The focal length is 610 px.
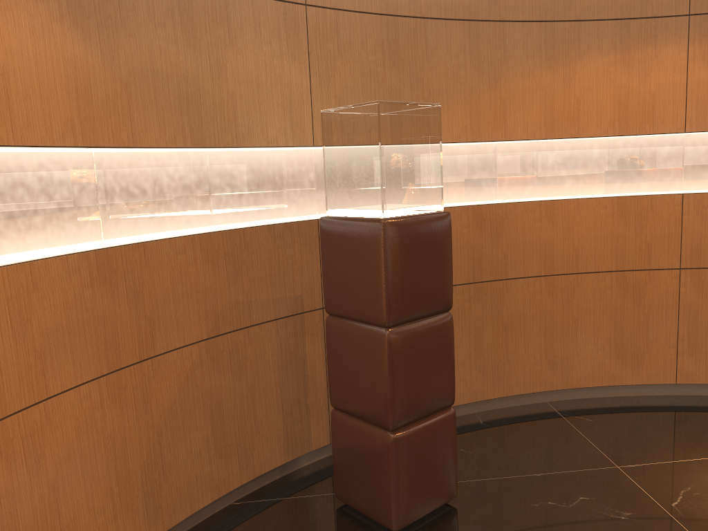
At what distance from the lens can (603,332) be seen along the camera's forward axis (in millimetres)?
4311

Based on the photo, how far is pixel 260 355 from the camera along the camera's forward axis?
10.7ft

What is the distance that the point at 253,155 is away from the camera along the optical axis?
10.3 feet

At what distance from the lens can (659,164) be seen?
4.13 meters

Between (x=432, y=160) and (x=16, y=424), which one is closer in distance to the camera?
(x=16, y=424)

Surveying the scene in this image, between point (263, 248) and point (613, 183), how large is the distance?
2.47 m

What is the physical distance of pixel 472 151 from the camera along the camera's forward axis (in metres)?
3.95

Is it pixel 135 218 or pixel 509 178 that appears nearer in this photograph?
pixel 135 218

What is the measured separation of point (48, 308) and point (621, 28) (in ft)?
12.3

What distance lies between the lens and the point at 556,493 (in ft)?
10.5

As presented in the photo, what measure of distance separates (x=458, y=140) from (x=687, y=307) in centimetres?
201

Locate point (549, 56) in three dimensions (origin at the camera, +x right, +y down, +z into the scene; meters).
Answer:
(1.27, -1.36, 3.98)

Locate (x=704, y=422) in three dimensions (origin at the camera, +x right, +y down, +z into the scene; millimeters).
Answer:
(2257, 1012, 3944)

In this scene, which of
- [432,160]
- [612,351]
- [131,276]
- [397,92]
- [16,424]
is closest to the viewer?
[16,424]

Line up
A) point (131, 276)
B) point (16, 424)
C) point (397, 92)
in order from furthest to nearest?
point (397, 92), point (131, 276), point (16, 424)

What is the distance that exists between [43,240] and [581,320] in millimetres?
3435

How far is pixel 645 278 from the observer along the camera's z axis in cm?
425

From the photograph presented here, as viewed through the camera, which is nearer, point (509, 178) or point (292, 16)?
point (292, 16)

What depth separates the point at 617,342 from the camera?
4325 millimetres

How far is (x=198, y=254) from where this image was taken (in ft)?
9.57

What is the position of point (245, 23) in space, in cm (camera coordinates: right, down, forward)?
(-54, -120, 304)

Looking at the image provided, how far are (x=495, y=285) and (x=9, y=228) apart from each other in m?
2.95

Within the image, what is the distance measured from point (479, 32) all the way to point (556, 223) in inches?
53.2
